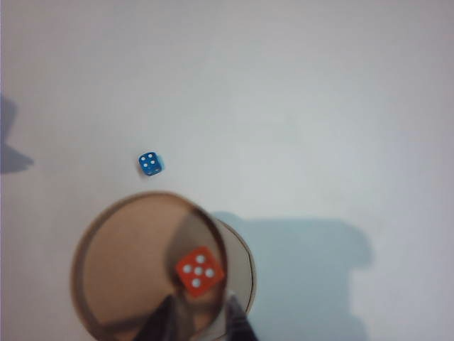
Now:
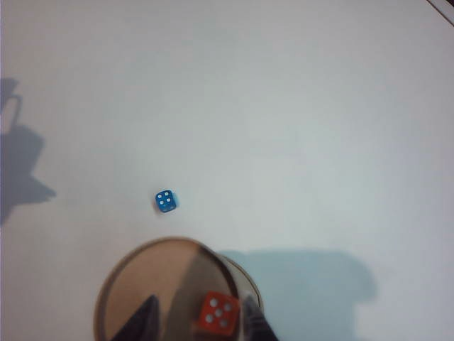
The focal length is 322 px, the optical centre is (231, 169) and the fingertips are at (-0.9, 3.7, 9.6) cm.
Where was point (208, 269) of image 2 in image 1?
[193, 224]
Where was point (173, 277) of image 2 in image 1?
[156, 232]
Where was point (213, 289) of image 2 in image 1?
[198, 244]
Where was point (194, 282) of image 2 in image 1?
[177, 237]
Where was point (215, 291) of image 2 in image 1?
[200, 246]
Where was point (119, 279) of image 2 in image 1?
[99, 234]
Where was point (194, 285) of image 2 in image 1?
[176, 240]
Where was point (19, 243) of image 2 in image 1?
out of view
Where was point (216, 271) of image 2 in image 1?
[202, 226]
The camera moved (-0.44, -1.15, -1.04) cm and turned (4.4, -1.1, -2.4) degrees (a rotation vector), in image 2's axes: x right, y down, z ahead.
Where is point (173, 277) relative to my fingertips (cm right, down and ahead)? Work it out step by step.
Match in image 1: (156, 232)
Lens distortion: small
Without the rotation = (156, 232) rotated by (-4.4, 1.1, 2.4) degrees = (158, 255)
Parallax in y = 255 - 277 = -22 px
Pixels from centre = 255 - 169 = 86 px
Depth = (focal length × move down - pixels from centre × move ahead) / parallax = (322 × (-1.15) - 86 × (-1.04)) / (-22) = (-370.3 - (-89.44)) / (-22) = -280.86 / (-22) = 12.8 cm
Right of the camera = (x - centre x) × depth / focal length = (173 - 231) × 12.8 / 322 = -2.3 cm
Down from the camera = (y - centre y) × depth / focal length = (277 - 169) × 12.8 / 322 = 4.3 cm
Offset = (right, down, depth) - fingertips = (-2.3, 4.3, 12.8) - (-0.9, 3.7, 9.6) = (-1.4, 0.6, 3.2) cm
Between the fingers? no
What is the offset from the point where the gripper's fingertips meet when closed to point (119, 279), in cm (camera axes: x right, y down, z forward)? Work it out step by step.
Match in image 1: (99, 234)
Lens distortion: small
Without the rotation = (99, 234) rotated by (-4.4, 1.1, 2.4) degrees = (101, 254)
Parallax in y = 254 - 279 = -25 px
Pixels from centre = 254 - 169 = 85 px
Depth = (focal length × move down - pixels from centre × move ahead) / parallax = (322 × (-1.15) - 85 × (-1.04)) / (-25) = (-370.3 - (-88.4)) / (-25) = -281.9 / (-25) = 11.3 cm
Right of the camera = (x - centre x) × depth / focal length = (119 - 231) × 11.3 / 322 = -3.9 cm
Down from the camera = (y - centre y) × depth / focal length = (279 - 169) × 11.3 / 322 = 3.9 cm
Offset = (right, down, depth) - fingertips = (-3.9, 3.9, 11.3) - (-0.9, 3.7, 9.6) = (-3.0, 0.2, 1.7) cm
Between the fingers? maybe
